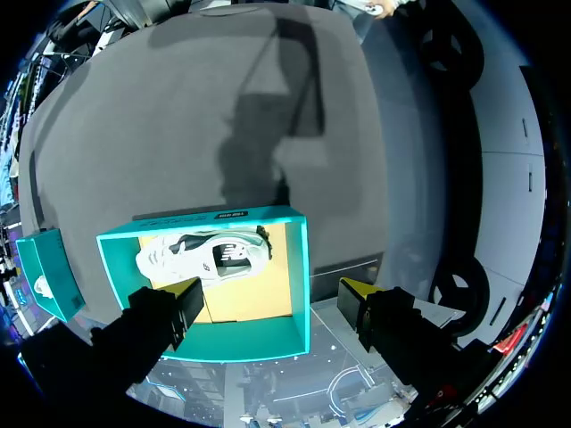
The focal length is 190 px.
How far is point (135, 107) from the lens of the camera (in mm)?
304

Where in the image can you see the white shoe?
[206, 254]

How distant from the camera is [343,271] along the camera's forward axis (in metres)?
0.46

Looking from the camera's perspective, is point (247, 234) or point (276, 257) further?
point (276, 257)

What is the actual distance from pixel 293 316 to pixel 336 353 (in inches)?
11.33

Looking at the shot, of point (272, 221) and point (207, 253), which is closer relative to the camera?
point (272, 221)

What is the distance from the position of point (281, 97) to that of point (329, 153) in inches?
6.55

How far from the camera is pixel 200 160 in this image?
359 mm

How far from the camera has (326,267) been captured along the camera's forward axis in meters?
0.44

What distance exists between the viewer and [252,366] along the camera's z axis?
45.1 centimetres

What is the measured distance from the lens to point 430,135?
47.07 inches

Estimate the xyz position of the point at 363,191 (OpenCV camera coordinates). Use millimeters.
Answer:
(204, -54, 425)

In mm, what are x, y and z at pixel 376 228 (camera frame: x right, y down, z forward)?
(256, 40, 450)

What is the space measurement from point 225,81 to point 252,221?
0.33 metres

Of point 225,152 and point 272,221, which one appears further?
point 225,152

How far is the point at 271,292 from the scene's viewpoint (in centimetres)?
42.3

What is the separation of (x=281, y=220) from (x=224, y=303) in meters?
0.29

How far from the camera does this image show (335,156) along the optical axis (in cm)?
40.0
